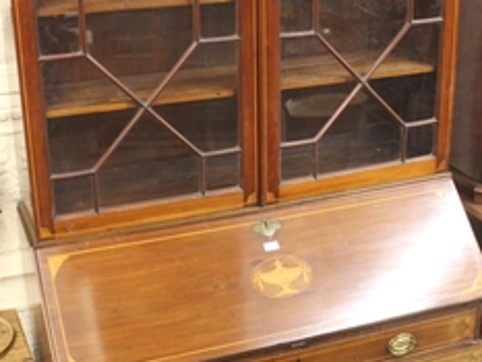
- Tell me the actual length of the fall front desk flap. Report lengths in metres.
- 1.1 m
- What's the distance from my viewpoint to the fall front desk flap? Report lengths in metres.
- 2.9 m
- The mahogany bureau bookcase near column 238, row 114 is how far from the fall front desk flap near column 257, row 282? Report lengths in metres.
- 0.4 m
